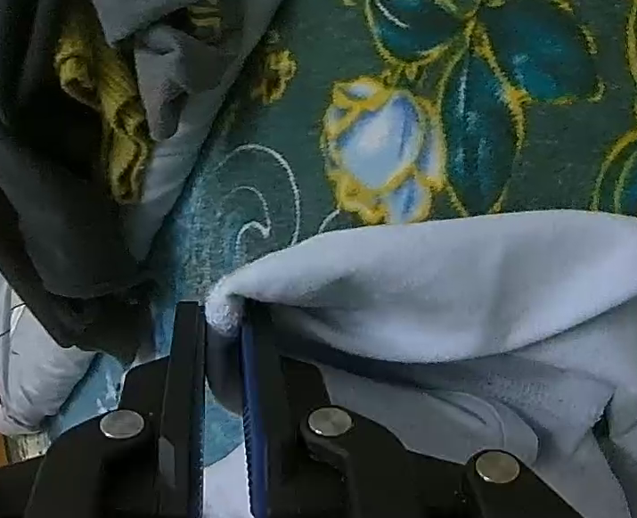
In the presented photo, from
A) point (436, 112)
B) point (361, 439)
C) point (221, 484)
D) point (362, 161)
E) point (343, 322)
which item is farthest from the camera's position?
point (221, 484)

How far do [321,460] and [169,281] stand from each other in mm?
356

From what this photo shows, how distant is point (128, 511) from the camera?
0.217 feet

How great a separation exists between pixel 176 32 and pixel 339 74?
0.092 meters

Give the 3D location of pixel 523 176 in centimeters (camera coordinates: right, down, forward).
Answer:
(7.5, -2.7, 18.8)

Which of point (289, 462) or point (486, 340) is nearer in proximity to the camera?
point (289, 462)

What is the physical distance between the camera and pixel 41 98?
0.306 metres

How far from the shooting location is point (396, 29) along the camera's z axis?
230 millimetres

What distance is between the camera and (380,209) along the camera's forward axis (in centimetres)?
24.6

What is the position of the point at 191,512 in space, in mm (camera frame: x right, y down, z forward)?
(-16, 36, 71)

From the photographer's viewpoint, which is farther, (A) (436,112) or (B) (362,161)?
(B) (362,161)

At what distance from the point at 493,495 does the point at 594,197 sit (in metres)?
0.131

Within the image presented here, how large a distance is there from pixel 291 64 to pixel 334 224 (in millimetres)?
93

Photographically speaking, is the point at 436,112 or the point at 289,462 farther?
the point at 436,112

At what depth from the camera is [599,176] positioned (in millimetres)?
165

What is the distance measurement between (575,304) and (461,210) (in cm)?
10.1

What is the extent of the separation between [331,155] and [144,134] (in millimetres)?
138

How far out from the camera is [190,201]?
0.382 metres

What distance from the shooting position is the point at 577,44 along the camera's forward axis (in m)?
0.165

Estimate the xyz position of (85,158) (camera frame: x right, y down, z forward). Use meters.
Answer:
(-0.162, -0.068, 0.352)

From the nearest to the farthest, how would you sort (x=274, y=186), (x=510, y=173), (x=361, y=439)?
(x=361, y=439) < (x=510, y=173) < (x=274, y=186)

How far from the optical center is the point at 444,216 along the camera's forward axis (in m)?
0.218

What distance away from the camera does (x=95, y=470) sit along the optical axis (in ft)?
0.217
